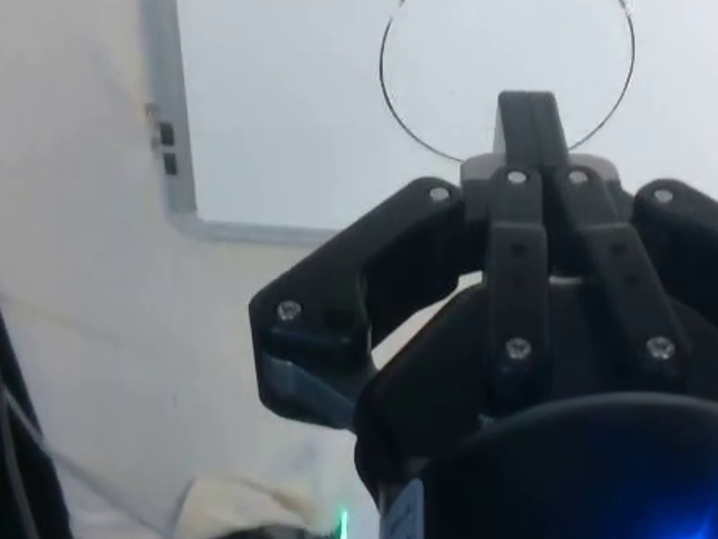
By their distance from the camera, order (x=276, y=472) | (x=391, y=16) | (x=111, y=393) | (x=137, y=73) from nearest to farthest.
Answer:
(x=391, y=16) → (x=137, y=73) → (x=111, y=393) → (x=276, y=472)

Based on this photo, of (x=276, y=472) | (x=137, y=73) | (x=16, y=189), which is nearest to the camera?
(x=137, y=73)

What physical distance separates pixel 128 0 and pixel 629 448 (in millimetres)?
516

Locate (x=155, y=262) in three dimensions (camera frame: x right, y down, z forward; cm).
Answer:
(-14.9, -0.5, 71.1)

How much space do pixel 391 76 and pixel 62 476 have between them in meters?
0.536

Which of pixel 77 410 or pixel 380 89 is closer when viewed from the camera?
pixel 380 89

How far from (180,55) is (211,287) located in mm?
200

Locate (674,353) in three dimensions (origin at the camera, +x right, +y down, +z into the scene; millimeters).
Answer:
(44, 12, 132)

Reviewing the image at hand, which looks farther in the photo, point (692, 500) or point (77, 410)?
point (77, 410)

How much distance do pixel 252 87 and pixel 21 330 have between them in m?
0.312

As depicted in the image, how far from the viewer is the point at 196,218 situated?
670 mm

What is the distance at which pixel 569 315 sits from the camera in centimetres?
14.7

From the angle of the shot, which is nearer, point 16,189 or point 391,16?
point 391,16

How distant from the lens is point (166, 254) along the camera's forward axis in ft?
2.313

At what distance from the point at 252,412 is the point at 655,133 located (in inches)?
16.30

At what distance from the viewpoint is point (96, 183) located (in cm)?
66.5

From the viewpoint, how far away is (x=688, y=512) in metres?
0.106

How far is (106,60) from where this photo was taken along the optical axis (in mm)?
598

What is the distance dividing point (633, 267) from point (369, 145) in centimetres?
47.9

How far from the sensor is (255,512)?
3.012 feet

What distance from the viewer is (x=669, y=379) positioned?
129 millimetres

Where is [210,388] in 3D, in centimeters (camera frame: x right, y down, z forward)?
(-12.4, 9.9, 80.7)

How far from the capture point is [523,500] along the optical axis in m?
0.111
